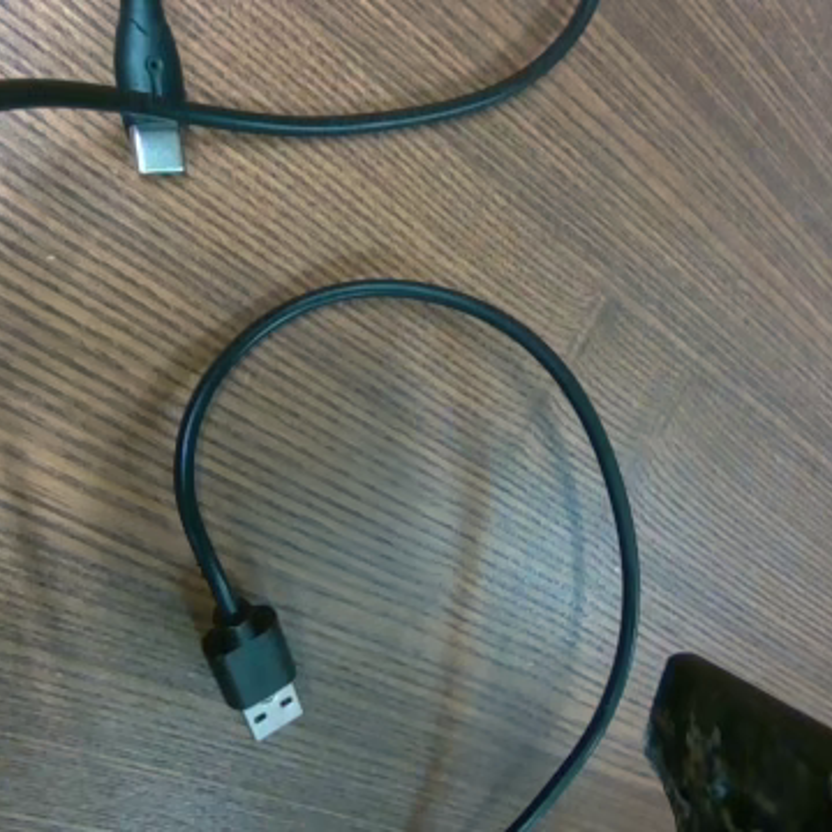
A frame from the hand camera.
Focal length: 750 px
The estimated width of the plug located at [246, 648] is 1.5cm.
